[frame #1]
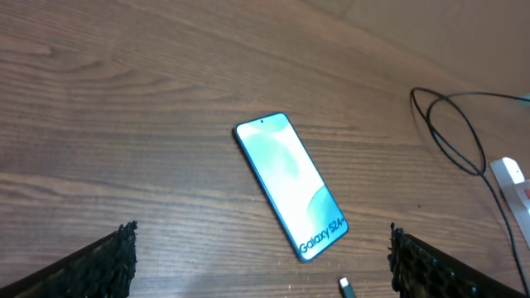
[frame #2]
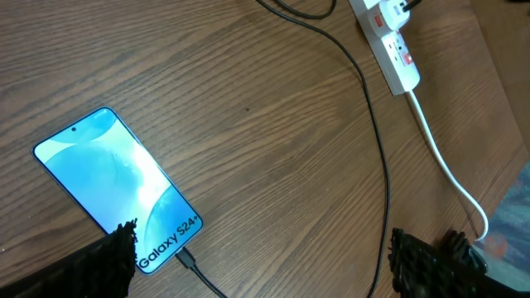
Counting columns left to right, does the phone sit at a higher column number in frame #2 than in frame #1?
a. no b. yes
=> a.
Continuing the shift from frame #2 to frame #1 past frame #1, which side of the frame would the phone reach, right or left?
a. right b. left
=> a.
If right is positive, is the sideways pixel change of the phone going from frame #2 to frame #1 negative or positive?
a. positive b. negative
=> a.
